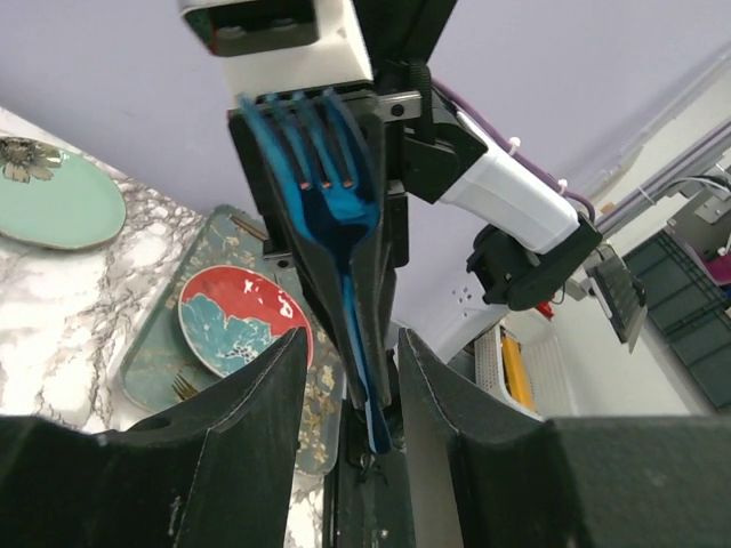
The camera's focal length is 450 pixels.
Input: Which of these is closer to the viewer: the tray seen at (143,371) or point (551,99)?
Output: tray seen at (143,371)
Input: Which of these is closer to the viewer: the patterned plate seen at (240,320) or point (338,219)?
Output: point (338,219)
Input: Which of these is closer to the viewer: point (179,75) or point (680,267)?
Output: point (179,75)
